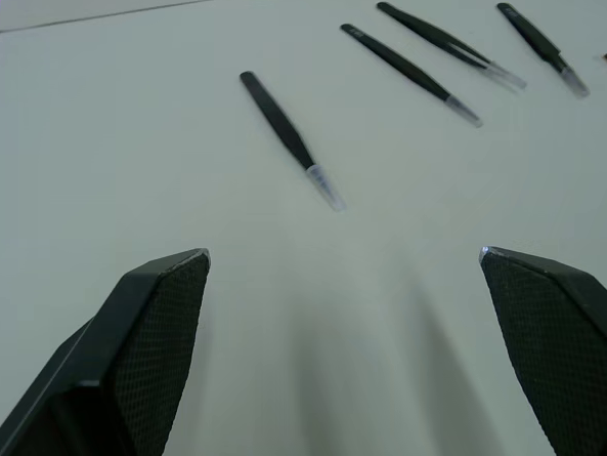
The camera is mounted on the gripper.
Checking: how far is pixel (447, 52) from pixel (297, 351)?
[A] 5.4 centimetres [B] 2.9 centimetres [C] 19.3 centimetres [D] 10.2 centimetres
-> [C]
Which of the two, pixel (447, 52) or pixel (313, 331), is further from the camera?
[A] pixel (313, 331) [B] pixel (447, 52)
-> [B]
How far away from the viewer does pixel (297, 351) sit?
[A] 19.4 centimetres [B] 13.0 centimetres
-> [B]
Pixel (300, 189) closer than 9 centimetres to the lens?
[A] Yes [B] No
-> [B]
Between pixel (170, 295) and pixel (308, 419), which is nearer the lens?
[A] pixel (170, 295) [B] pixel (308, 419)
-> [A]
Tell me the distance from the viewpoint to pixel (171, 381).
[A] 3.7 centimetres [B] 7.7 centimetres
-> [B]
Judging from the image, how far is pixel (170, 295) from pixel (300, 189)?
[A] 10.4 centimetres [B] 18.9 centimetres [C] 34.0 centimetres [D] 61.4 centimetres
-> [A]
